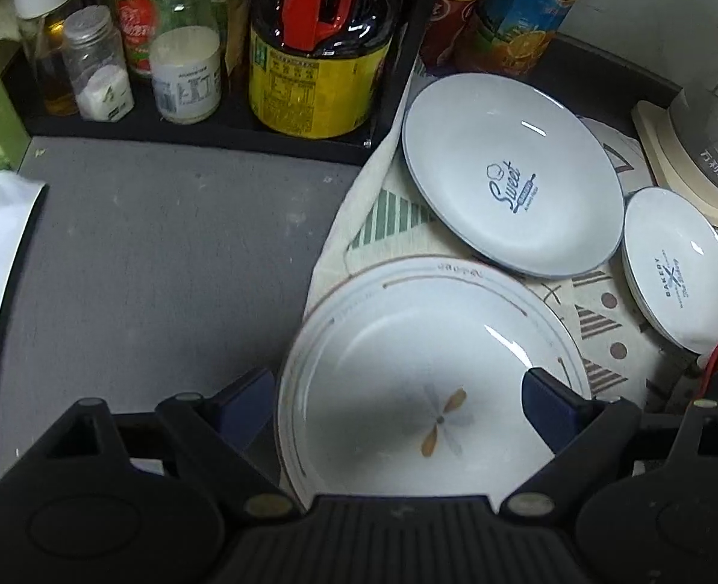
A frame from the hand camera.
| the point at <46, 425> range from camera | 240 mm |
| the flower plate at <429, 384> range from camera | 287 mm |
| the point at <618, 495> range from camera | 57 mm |
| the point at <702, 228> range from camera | 375 mm |
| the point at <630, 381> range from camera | 320 mm |
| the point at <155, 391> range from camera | 266 mm |
